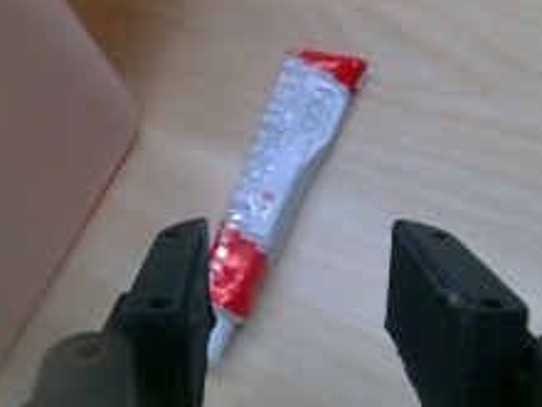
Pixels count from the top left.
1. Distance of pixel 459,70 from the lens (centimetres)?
Around 21.6 centimetres.
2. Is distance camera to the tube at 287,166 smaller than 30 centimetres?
yes
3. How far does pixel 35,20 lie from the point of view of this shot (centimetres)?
Approximately 15.8 centimetres.
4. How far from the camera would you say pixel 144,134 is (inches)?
That's 9.2 inches.
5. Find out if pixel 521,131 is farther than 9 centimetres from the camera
yes
